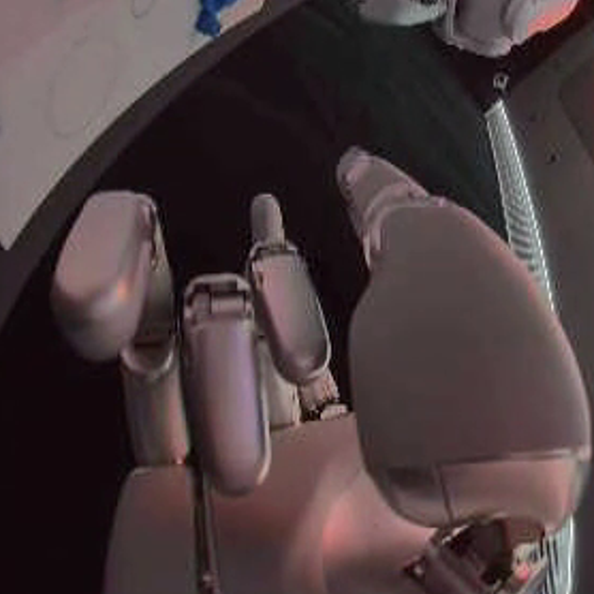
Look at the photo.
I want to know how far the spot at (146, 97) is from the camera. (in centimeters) 24.5cm
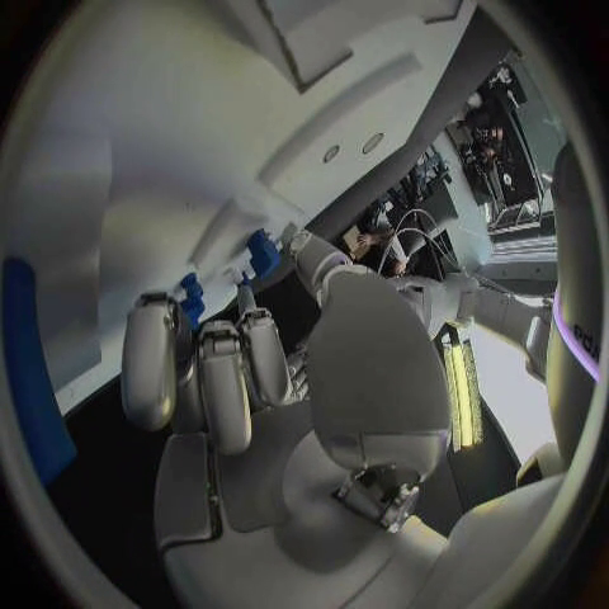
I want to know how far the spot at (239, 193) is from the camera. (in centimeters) 8.3cm
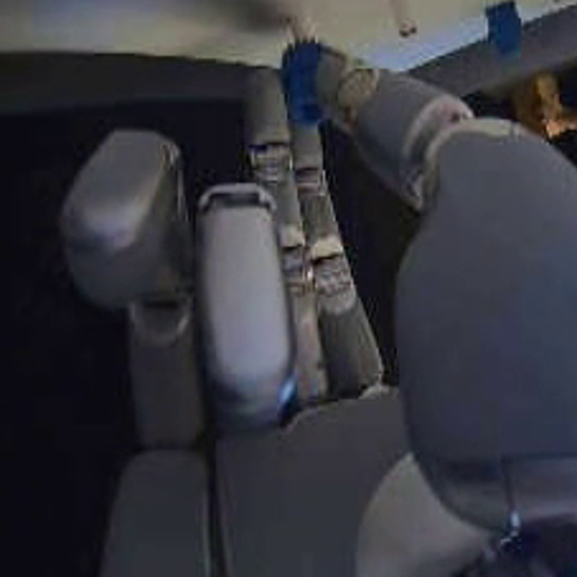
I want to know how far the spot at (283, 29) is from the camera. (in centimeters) 12.5cm
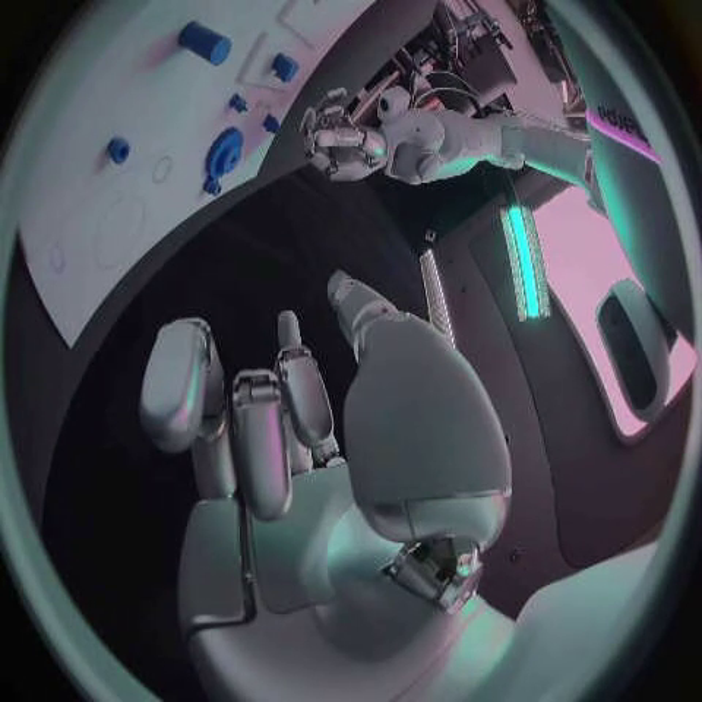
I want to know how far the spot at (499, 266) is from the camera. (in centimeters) 160.6cm
